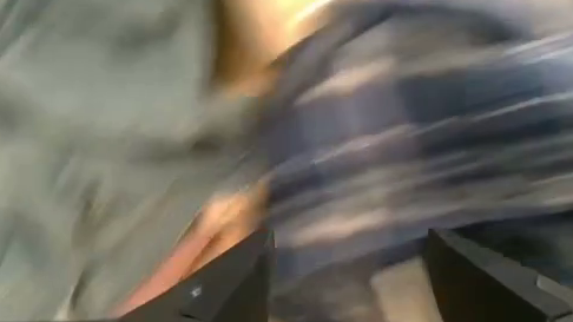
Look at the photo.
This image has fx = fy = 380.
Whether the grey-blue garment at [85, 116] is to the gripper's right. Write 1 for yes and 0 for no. 0
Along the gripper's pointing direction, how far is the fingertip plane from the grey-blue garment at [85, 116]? The grey-blue garment at [85, 116]: 237 mm.
